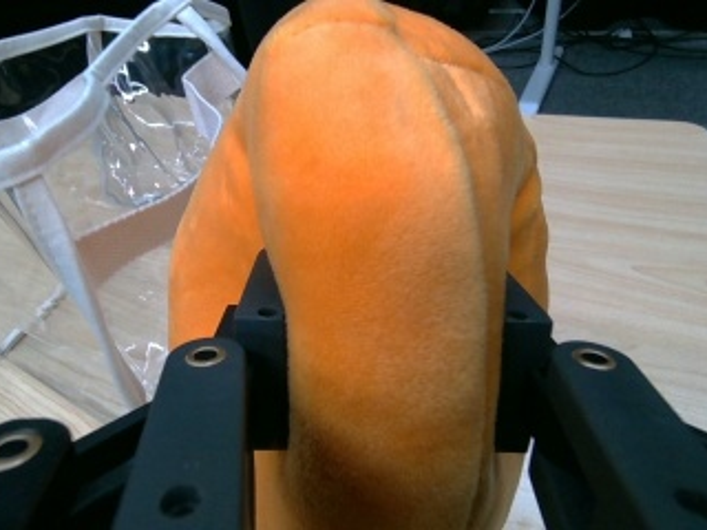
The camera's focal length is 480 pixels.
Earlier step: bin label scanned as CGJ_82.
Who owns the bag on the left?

I can't tell who owns it from the photo.

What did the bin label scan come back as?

The bin label scanned as CGJ_82.

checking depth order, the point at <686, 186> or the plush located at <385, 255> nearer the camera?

The plush located at <385, 255>.

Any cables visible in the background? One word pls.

Yes

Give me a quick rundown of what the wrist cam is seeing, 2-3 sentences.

A soft orange plush-looking object fills the middle of the view, between two black gripper fingers. To the left is a clear plastic bag with white trim, on a light wood-look surface. Some cables and a light-coloured stand or leg are visible on the dark floor in the background.

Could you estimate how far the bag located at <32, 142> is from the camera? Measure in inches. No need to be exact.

Approximately 6 inches.

